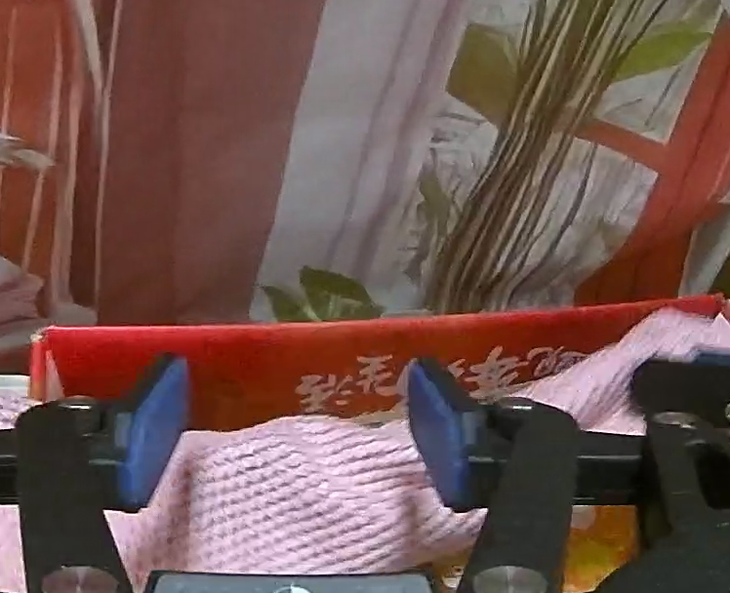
Estimate, in the real 3D scene, the distance from the spot at column 499, row 570 to the spot at column 39, row 69.
32.5 centimeters

am i right that the spot at column 161, row 122 is further from camera than the spot at column 577, row 70
Write 1 for yes and 0 for no.
0

Tell me: the spot at column 23, row 300 or the spot at column 499, row 570, which is nearer the camera?
the spot at column 499, row 570

